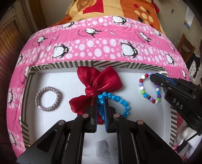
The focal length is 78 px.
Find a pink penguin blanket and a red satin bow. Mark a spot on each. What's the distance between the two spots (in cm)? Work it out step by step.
Pink penguin blanket: pixel (101, 44), depth ~ 19.1 cm
Red satin bow: pixel (99, 83), depth ~ 13.7 cm
Difference across the image ~ 10.4 cm
Depth difference = 19.1 - 13.7 = 5.4 cm
Distance = sqrt(difference across the image**2 + depth difference**2) = sqrt(10.4**2 + 5.4**2) = 11.7 cm
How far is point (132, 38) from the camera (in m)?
0.203
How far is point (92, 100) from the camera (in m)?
0.128
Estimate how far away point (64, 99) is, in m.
0.139
